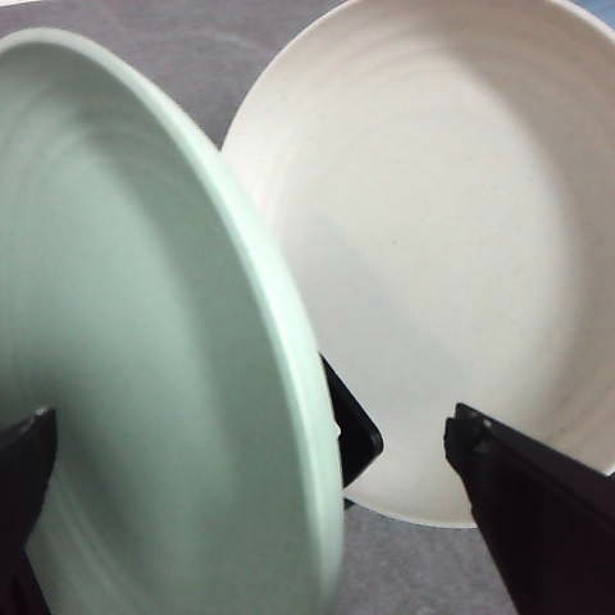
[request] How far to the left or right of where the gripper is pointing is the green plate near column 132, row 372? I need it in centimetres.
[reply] Just about 3.7 centimetres left.
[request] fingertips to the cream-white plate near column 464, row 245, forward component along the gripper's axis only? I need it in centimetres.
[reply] Something like 10.9 centimetres.
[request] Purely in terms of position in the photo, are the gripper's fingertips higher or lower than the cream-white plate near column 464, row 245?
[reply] In the photo, the gripper's fingertips appear lower than the cream-white plate near column 464, row 245.
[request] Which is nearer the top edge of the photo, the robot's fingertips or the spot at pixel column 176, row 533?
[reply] The robot's fingertips are closer to the top edge than the spot at pixel column 176, row 533.
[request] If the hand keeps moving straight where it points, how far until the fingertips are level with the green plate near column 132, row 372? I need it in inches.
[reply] 1.6 inches forward.
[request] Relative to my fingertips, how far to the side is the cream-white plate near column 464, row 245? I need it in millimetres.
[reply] Close to 82 millimetres right.
